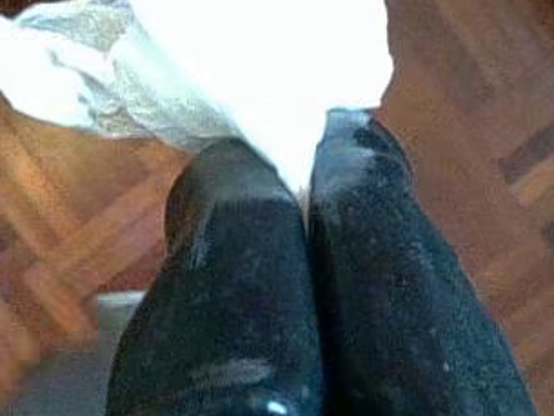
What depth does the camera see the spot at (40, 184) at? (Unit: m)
0.658 m
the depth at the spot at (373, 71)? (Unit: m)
0.094 m
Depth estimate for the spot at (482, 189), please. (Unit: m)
0.694 m
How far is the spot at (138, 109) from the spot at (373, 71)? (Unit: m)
0.030 m
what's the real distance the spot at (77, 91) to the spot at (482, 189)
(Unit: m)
0.639 m
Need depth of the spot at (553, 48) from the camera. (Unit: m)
0.692 m
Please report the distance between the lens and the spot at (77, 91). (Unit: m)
0.094 m
